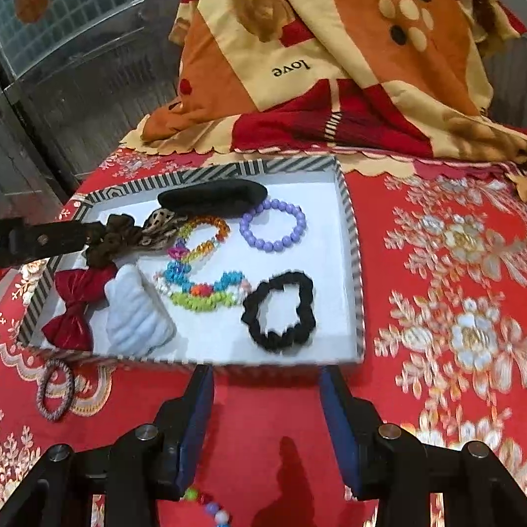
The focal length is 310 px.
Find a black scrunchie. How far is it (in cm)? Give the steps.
Location: (296, 335)
Opposite edges: (245, 323), (312, 303)
Size in the image = √((312 - 245)² + (323 - 303)²) = 70 px
Physical size ≈ 5.4 cm
Depth = focal length × physical size / size in the image = 310 × 5.4 / 70 = 23.9 cm
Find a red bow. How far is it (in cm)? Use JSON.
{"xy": [79, 288], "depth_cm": 27.6}
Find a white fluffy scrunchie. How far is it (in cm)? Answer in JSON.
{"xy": [139, 324], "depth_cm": 22.1}
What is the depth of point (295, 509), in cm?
16.6
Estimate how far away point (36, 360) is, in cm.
26.8
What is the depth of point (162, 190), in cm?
35.0
